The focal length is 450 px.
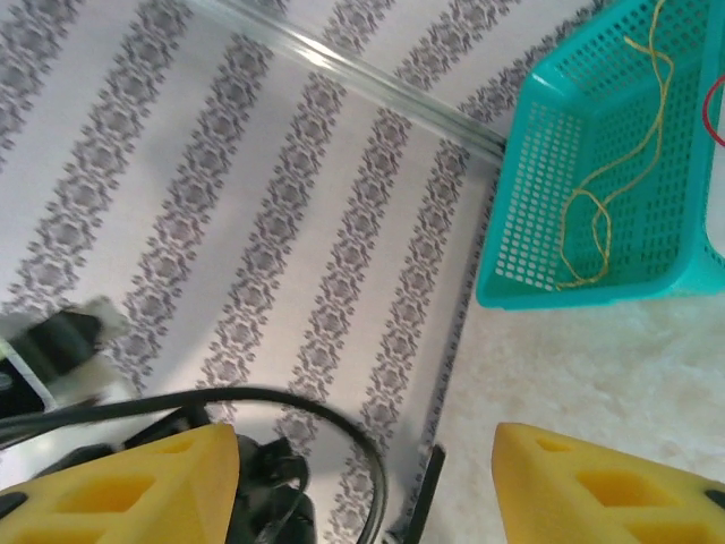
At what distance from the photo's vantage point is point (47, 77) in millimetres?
619

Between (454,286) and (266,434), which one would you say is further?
(454,286)

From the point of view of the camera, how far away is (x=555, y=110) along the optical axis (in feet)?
1.988

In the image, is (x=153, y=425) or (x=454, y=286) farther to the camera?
(x=454, y=286)

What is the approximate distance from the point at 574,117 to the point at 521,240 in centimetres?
20.2

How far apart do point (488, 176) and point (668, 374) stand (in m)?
0.556

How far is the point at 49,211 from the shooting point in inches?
24.00

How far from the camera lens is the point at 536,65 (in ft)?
1.959

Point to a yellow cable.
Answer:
(654, 130)

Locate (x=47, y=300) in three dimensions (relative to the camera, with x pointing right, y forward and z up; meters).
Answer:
(-0.431, 0.603, -0.033)

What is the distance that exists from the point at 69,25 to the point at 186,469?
2.592 feet

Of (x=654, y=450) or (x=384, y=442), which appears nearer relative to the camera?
(x=654, y=450)

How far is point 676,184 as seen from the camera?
0.458 m

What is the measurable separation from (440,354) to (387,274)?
0.175m

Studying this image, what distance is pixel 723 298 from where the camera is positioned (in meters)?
0.386

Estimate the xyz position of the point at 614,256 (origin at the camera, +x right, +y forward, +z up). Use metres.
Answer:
(0.285, 0.501, 0.023)

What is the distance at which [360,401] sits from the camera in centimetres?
75.3

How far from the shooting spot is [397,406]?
2.547ft
